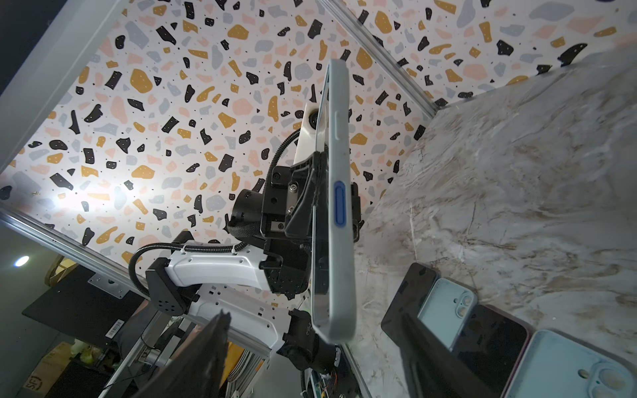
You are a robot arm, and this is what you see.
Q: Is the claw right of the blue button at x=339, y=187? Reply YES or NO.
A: NO
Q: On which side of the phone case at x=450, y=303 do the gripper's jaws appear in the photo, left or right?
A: left
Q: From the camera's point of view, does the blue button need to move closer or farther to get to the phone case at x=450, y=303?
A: farther
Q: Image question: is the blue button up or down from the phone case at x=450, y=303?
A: up
